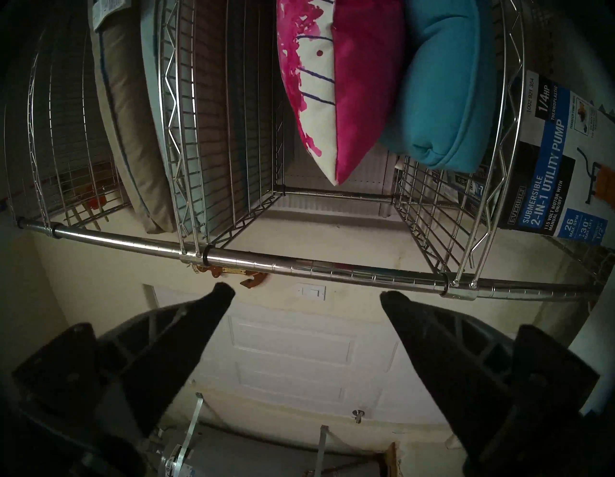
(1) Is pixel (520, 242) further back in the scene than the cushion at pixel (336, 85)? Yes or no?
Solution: yes
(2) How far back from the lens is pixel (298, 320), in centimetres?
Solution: Around 104.4 centimetres.
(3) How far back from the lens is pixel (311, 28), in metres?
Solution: Roughly 0.191 metres.
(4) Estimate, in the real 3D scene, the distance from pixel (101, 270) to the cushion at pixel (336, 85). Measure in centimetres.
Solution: It's about 154.6 centimetres.
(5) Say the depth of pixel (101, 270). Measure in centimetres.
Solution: 115.1 centimetres from the camera.
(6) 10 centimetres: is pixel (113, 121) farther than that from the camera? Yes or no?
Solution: yes
